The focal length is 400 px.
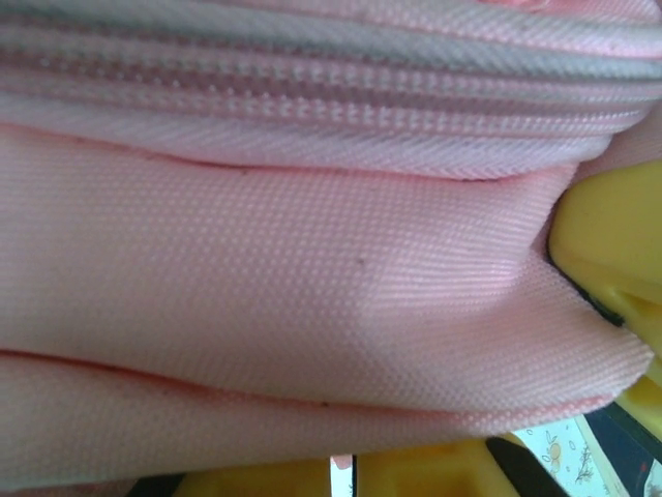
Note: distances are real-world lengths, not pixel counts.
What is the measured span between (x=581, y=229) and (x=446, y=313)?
0.024 meters

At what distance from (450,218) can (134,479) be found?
57 mm

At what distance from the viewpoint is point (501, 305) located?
2.45 inches

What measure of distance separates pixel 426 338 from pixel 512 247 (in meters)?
0.019

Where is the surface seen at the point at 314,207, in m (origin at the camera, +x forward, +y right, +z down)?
(0.055, -0.003, -0.006)

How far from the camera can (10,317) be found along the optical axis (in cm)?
5.2

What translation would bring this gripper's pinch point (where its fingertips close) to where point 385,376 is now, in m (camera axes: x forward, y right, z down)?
(-0.038, 0.005, -0.017)

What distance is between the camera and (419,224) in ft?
0.186

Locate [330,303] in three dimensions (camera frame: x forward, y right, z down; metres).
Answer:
(0.052, -0.001, 0.007)

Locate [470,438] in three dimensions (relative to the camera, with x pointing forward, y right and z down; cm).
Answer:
(5.8, 2.0, 2.8)

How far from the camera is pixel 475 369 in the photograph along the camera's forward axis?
0.188ft

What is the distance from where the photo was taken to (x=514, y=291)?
6.3 cm

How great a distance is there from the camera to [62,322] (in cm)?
5.2

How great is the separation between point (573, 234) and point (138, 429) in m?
0.068

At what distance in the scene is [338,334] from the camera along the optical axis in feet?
0.175

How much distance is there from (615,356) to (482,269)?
23 millimetres

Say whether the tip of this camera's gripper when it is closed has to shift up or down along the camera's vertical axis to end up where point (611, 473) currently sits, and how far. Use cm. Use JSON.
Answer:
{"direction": "down", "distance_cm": 14.9}

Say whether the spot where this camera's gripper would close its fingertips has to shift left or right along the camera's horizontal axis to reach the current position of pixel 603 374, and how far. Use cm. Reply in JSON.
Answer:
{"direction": "right", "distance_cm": 3.7}

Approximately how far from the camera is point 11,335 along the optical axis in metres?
0.053

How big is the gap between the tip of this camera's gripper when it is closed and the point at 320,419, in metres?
0.037

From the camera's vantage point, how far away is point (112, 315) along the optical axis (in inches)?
2.03
